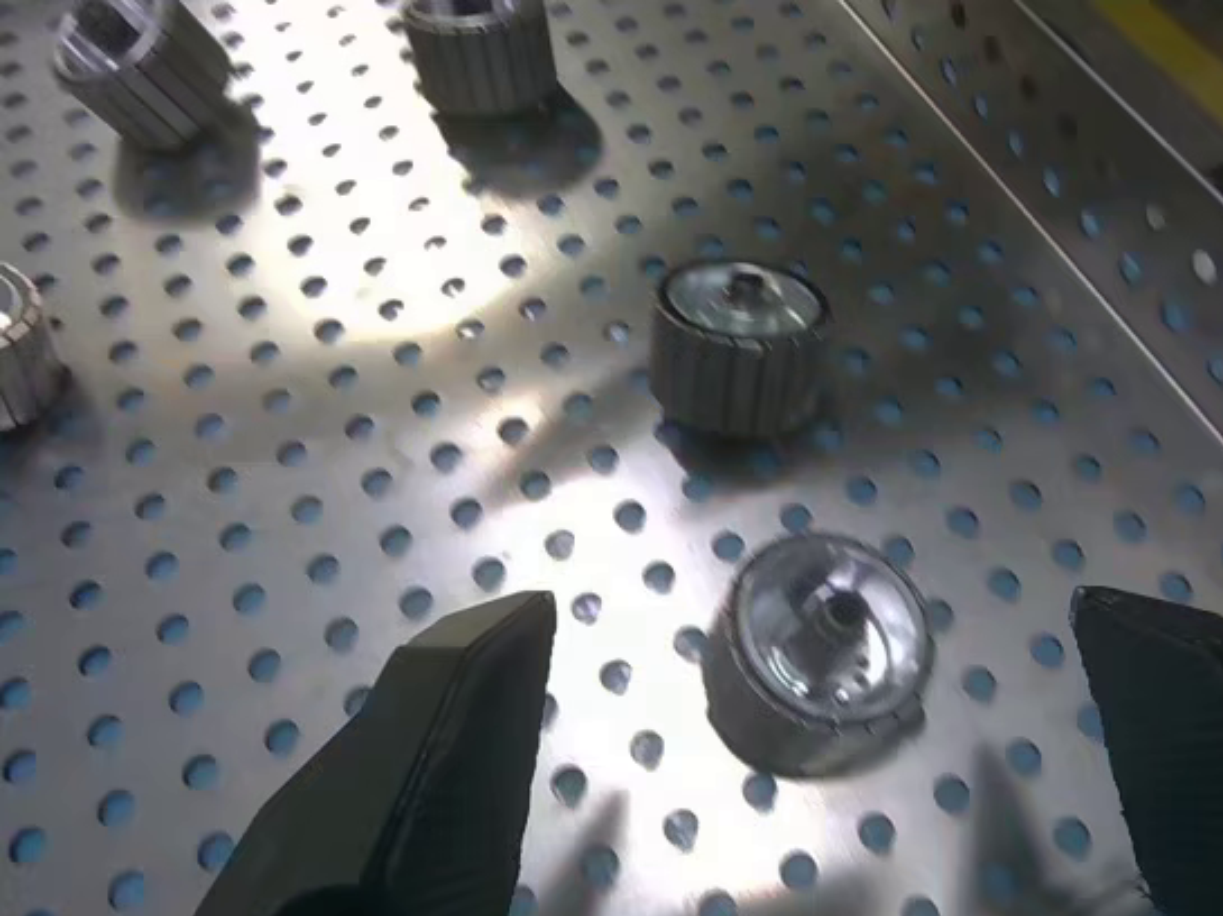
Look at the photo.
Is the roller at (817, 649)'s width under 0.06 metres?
yes
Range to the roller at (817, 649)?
0.140 metres
